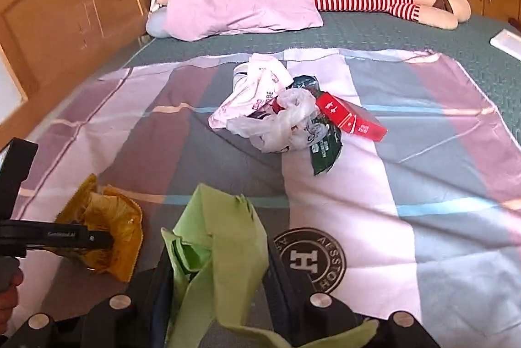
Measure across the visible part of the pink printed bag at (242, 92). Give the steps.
Real size ≈ 14.3 cm
Opposite edges: (208, 119), (282, 63)
Size in pixels = √((282 - 208)² + (119 - 63)²) = 93 px
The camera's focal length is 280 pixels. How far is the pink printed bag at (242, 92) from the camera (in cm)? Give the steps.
Distance = focal length × real size / size in pixels = 280 × 14.3 / 93 = 43.1 cm
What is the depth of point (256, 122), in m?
0.350
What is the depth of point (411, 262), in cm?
22.5
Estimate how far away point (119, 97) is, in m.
0.617
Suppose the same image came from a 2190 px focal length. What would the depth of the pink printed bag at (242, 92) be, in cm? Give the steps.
Distance = focal length × real size / size in pixels = 2190 × 14.3 / 93 = 336.7 cm
